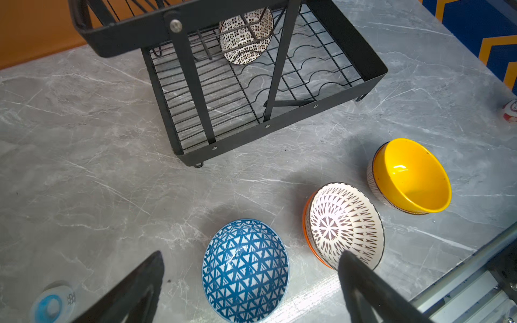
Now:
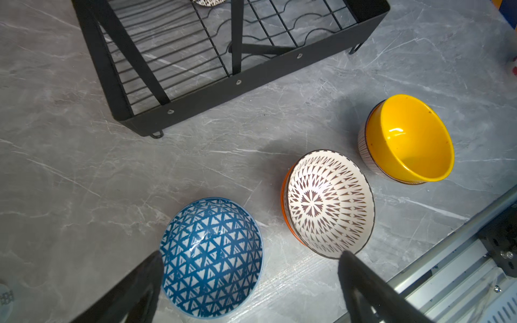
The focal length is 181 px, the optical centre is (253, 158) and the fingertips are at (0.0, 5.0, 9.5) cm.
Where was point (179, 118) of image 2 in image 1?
[219, 152]
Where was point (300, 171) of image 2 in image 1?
[318, 199]
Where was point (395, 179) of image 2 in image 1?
[401, 210]
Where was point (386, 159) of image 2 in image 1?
[391, 192]
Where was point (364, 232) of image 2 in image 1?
[376, 255]
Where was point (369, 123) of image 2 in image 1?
[375, 161]
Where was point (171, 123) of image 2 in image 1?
[212, 156]
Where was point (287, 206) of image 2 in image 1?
[310, 228]
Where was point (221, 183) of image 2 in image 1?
[249, 208]
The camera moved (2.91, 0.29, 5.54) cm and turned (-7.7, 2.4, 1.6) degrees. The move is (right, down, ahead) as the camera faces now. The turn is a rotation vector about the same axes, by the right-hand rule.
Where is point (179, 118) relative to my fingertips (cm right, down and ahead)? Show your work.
Same point in image 1: (219, 152)
Lens distortion: small
With the camera's turn undone = (219, 152) rotated by (7.7, -2.4, -1.6) degrees = (210, 128)
Parallax in x = 210 − 179 = 31 px
Pixels from centre = 210 − 253 = -43 px
Depth = (focal length × move right − pixels from centre × move ahead) ÷ parallax = (181 × 2.91 − (-43) × 5.54) ÷ 31 = (526.71 − (-238.22)) ÷ 31 = 764.93 ÷ 31 = 24.7 cm
Right of the camera ≈ -10.1 cm
Down from the camera ≈ -5.1 cm
From the fingertips = (right, down, depth) − fingertips = (-10.1, -5.1, 24.7) − (0.0, 5.0, 9.5) = (-10.1, -10.1, 15.2) cm
If I closed now, would that point be between the fingertips? no
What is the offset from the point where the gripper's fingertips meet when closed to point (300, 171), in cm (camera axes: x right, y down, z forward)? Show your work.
Same point in image 1: (318, 199)
Lens distortion: small
With the camera's turn undone = (318, 199) rotated by (7.7, -2.4, -1.6) degrees = (309, 172)
Parallax in x = 309 − 300 = 9 px, too small to triangulate
Estimated depth ≈ 23.8 cm
Right of the camera = (x − centre x) × depth ÷ focal length = (300 − 253) × 23.8 ÷ 181 = 6.2 cm
Down from the camera = (y − centre y) × depth ÷ focal length = (171 − 158) × 23.8 ÷ 181 = 1.7 cm
From the fingertips = (right, down, depth) − fingertips = (6.2, 1.7, 23.8) − (0.0, 5.0, 9.5) = (6.2, -3.3, 14.3) cm
If I closed now, would that point be between the fingertips? no
